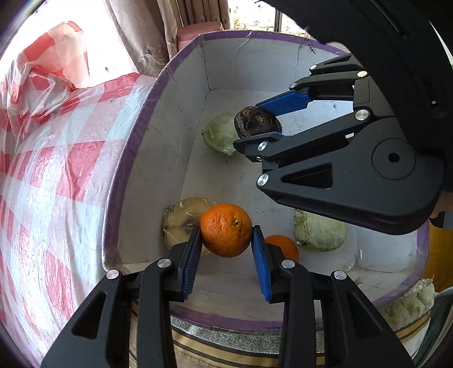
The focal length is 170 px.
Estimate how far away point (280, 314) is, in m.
0.08
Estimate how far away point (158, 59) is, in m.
0.75
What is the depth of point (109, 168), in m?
0.11
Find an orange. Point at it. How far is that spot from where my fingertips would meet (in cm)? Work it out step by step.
Where the fingertips would meet: pixel (227, 233), depth: about 13.1 cm
Orange: pixel (225, 225), depth: about 10.7 cm
Ahead = object depth - fingertip depth = 10.7 - 13.1 = -2.4 cm
Right of the fingertips: about -0.1 cm
Down from the fingertips: about -1.1 cm
Distance = sqrt(ahead^2 + right^2 + down^2) = sqrt((-2.4)^2 + (-0.1)^2 + (-1.1)^2) = 2.6 cm
